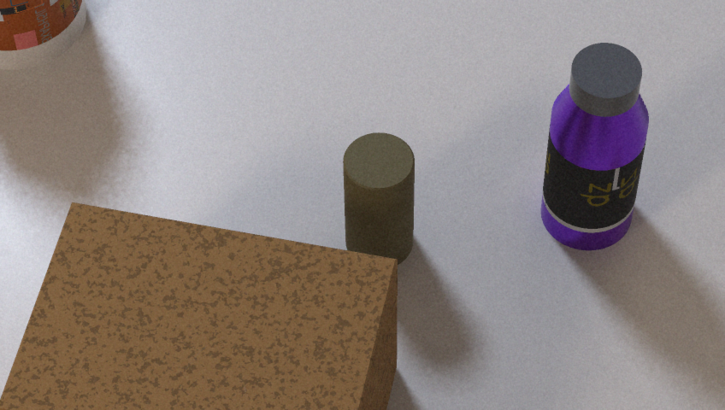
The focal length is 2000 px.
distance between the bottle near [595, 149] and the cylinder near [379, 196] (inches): 4
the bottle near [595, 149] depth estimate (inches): 34
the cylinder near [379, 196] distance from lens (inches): 34
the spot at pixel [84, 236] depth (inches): 32
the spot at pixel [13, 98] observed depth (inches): 39
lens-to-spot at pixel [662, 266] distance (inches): 36
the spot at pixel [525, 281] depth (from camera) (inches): 36
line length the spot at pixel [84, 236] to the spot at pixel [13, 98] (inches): 7
